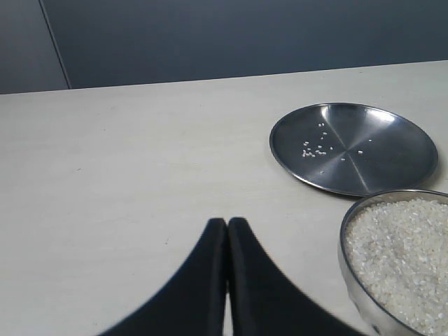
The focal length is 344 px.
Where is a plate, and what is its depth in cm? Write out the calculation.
Location: (353, 147)
Edges: (271, 150), (437, 150)
Size in the image = 437 - 271 = 166 px
Actual size ≈ 20.1 cm
Depth = focal length × actual size / size in the image = 344 × 20.1 / 166 = 41.7 cm
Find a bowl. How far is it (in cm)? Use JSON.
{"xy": [348, 269], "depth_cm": 23.7}
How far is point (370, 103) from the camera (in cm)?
56.5
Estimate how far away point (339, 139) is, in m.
0.471
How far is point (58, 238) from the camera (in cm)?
35.4
